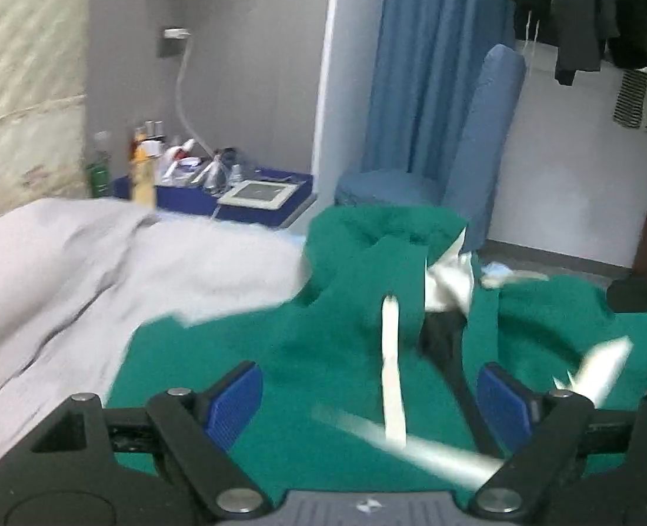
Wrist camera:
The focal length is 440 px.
The distance from the camera to the bed at 19,274 is 32.5 cm.
Going straight from the bed at 19,274 to the spot at pixel 279,279 covers 25.5 cm.
The spot at pixel 50,367 lies at roughly 31.0 cm from the camera.
From where the picture was taken, the spot at pixel 522,48 is about 135.8 cm away.
The straight-line distance between the spot at pixel 588,103 and the spot at pixel 50,367 is 195.1 cm.
From the look of it, the spot at pixel 279,279 is 43.0 cm from the camera.
